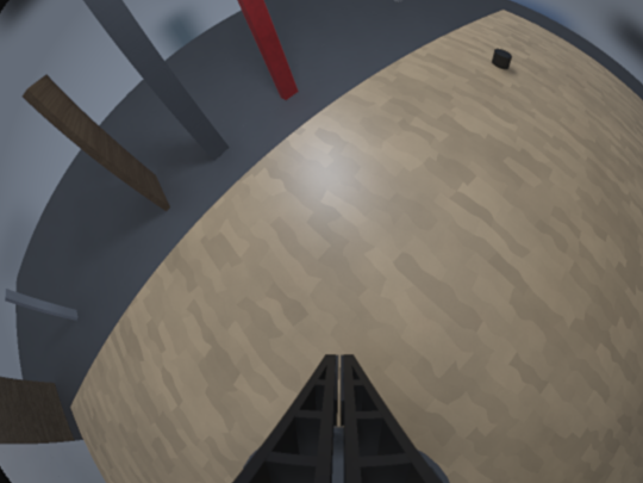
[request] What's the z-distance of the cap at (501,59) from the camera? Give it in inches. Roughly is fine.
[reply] About 7 in from the camera.
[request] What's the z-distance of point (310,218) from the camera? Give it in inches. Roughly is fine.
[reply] About 7 in from the camera.
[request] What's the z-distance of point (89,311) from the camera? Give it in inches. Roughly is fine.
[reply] About 50 in from the camera.
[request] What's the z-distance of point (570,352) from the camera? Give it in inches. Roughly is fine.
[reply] About 4 in from the camera.
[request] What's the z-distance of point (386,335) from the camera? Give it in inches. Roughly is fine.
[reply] About 5 in from the camera.
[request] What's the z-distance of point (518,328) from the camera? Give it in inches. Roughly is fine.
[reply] About 4 in from the camera.
